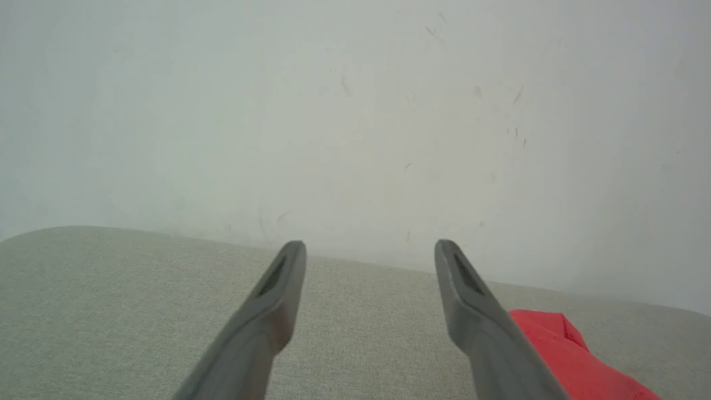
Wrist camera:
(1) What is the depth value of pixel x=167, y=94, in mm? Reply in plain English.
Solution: Roughly 537 mm from the viewpoint.
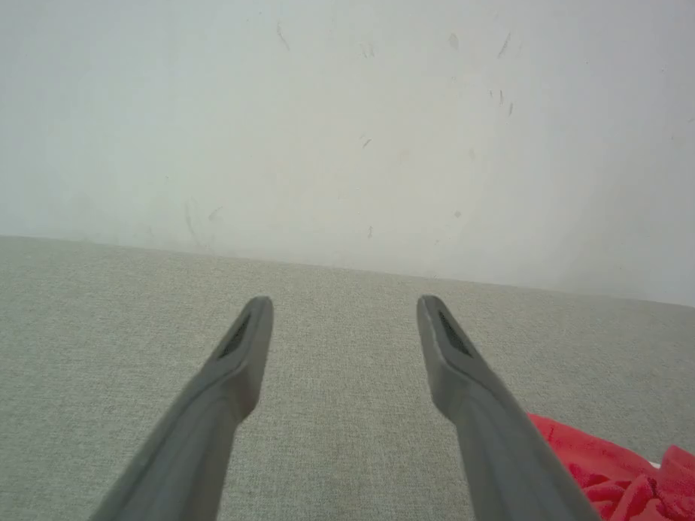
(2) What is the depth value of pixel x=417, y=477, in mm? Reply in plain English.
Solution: Roughly 206 mm from the viewpoint.
